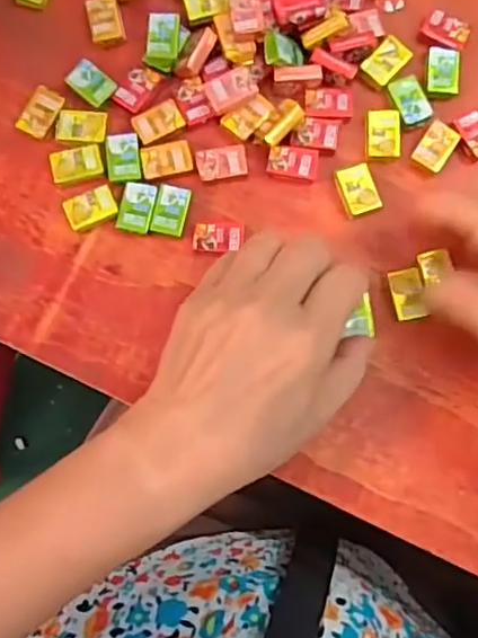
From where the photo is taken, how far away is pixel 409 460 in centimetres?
32.7

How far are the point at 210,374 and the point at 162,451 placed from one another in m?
0.036

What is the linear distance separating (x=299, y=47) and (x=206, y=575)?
0.955 feet

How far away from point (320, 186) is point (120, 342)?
0.435ft

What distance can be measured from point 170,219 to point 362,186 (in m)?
0.101

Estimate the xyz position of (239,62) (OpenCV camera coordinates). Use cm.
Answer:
(0.0, -13.5, 33.4)

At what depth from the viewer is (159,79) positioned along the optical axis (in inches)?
13.33

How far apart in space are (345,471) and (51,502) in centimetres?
14.0

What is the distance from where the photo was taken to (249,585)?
1.163 feet

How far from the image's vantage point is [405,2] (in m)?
0.356

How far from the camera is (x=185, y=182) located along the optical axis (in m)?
0.334

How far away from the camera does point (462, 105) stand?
13.71 inches

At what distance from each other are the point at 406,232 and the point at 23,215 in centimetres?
20.0

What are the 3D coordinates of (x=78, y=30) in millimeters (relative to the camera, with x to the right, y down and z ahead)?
(-87, -157, 343)

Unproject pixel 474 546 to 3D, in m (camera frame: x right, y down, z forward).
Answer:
(0.113, 0.109, 0.321)

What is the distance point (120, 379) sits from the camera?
0.325m

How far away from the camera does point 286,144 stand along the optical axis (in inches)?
13.18

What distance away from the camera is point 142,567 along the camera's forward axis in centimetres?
37.8
